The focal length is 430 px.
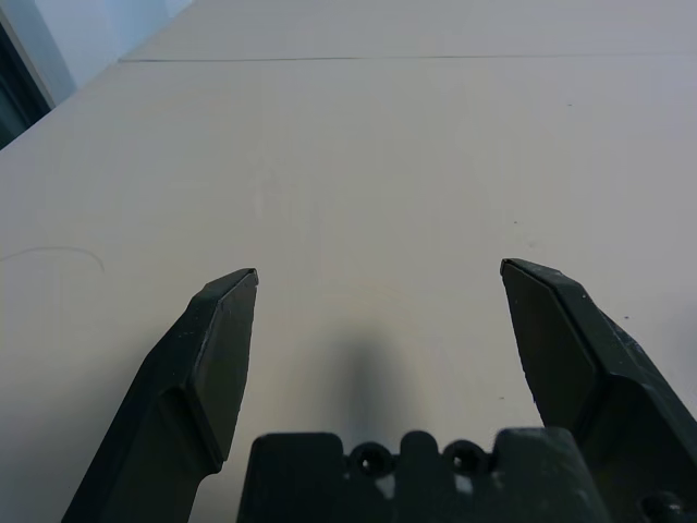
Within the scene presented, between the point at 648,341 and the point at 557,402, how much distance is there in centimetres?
13.2

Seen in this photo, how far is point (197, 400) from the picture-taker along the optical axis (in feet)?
0.252

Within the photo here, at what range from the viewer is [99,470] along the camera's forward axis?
63mm

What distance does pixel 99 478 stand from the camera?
62 mm

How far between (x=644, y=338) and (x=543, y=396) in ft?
0.418

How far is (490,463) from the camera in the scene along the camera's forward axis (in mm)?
60

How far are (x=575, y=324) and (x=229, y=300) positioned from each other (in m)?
0.075

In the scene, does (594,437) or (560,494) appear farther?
(594,437)

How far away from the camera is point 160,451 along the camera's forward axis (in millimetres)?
73

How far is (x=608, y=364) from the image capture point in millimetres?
75

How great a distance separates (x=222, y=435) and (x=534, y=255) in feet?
0.628

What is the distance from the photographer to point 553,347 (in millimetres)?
93

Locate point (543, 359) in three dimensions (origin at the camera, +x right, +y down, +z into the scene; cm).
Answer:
(4.4, 2.2, 9.8)

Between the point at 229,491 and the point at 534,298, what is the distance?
4.76 inches

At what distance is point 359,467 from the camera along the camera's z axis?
0.060 m

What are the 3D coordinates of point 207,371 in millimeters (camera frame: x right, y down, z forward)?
(-27, 21, 82)

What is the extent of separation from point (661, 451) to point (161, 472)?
0.267ft

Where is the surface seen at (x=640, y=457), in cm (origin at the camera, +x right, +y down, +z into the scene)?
(4.8, 3.2, 7.1)

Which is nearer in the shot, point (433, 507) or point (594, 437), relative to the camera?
point (433, 507)

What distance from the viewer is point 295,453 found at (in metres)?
0.062
